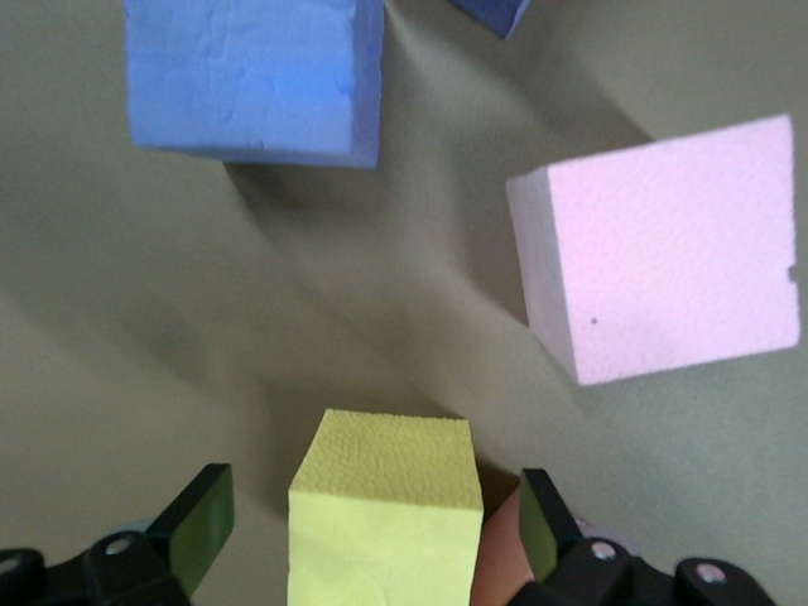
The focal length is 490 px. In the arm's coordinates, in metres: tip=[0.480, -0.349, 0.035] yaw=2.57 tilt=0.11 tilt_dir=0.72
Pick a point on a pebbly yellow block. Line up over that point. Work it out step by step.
Pebbly yellow block: pixel (385, 501)
Where the gripper would land: (377, 493)
Error right in the image: about 0.004 m
Error up in the image: about 0.007 m
Image right, in the arm's axes = (cos(yaw), sin(yaw)) = (cos(2.57), sin(2.57)) = (-0.841, 0.541)
Image up, in the arm's axes = (-sin(yaw), cos(yaw)) = (-0.541, -0.841)
Move = error right * image right + error up * image up = 0.004 * (-0.841, 0.541) + 0.007 * (-0.541, -0.841) = (-0.007, -0.004) m
New position = tip + move = (0.480, -0.349) + (-0.007, -0.004) = (0.473, -0.353) m
Distance to move = sqrt((-0.007)^2 + (-0.004)^2) = 0.008 m
Lined up before moving (within 0.02 m)? 0.008 < 0.02, so yes
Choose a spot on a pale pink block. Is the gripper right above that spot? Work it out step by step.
Pale pink block: pixel (658, 258)
Where the gripper would land: (377, 493)
Error right in the image: about 0.077 m
Error up in the image: about 0.080 m
Image right, in the arm's axes = (cos(yaw), sin(yaw)) = (cos(2.57), sin(2.57)) = (-0.841, 0.541)
Image up, in the arm's axes = (-sin(yaw), cos(yaw)) = (-0.541, -0.841)
Move = error right * image right + error up * image up = 0.077 * (-0.841, 0.541) + 0.080 * (-0.541, -0.841) = (-0.108, -0.026) m
New position = tip + move = (0.480, -0.349) + (-0.108, -0.026) = (0.372, -0.375) m
Distance to move = sqrt((-0.108)^2 + (-0.026)^2) = 0.111 m
Lined up (within 0.02 m)? 0.111 >= 0.02, so no
